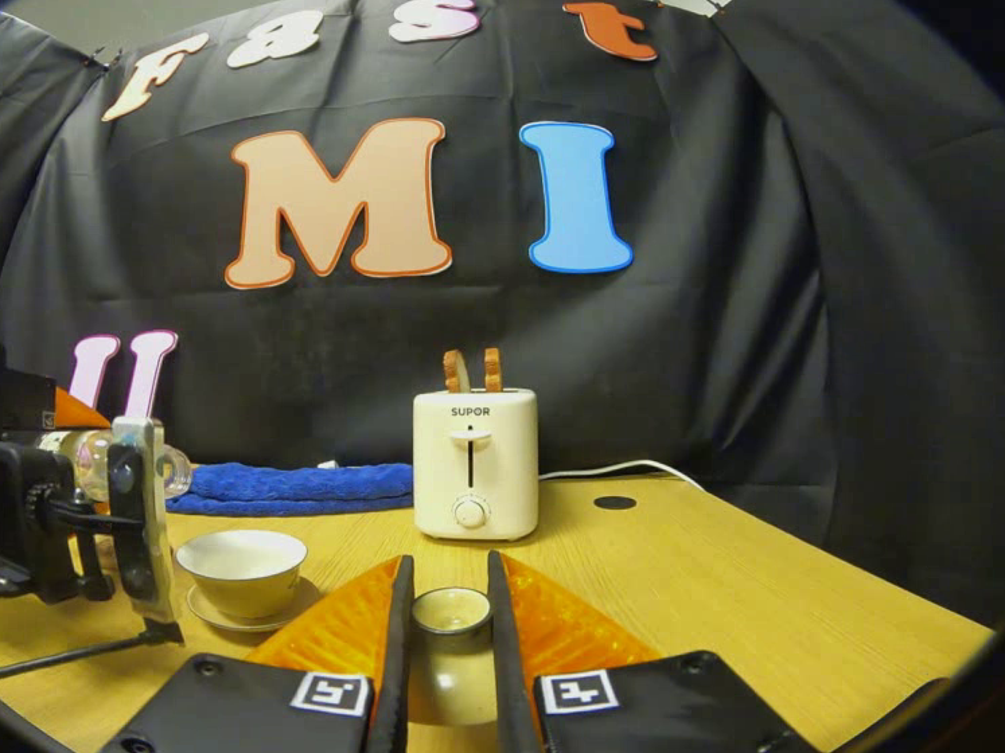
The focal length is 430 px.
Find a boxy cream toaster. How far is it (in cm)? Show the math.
Location: (475, 425)
Edges: (413, 454), (537, 454)
Apparent size = 537 - 413 = 124 px
Actual size ≈ 12.6 cm
Depth = focal length · actual size / apparent size = 430 · 12.6 / 124 = 43.7 cm
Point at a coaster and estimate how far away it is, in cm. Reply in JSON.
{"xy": [194, 603], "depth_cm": 22.0}
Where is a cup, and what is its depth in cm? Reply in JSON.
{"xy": [242, 562], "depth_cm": 24.8}
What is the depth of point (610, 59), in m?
0.636
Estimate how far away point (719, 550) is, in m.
0.319
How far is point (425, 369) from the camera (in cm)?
70.3
